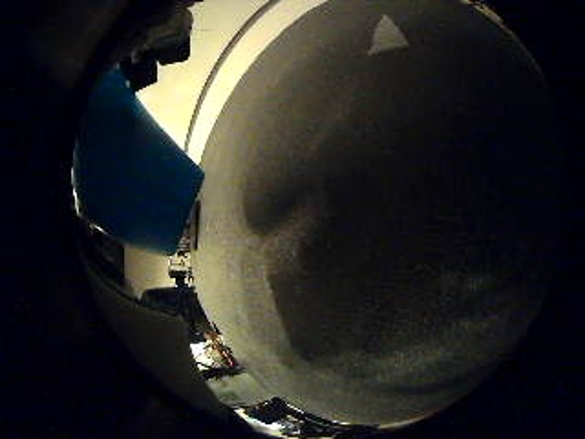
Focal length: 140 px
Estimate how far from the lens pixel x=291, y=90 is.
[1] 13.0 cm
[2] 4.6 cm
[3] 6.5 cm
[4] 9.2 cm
[4]
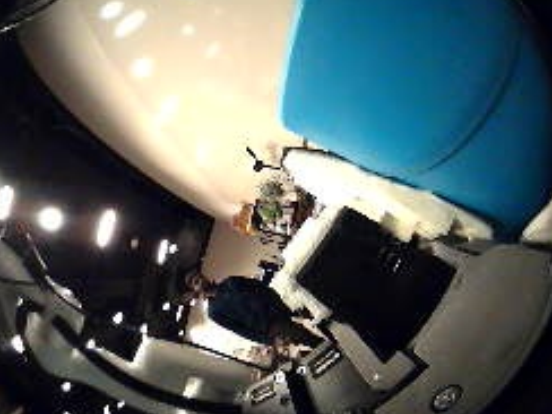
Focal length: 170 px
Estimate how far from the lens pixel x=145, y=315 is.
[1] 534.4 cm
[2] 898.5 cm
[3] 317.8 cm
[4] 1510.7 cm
[3]
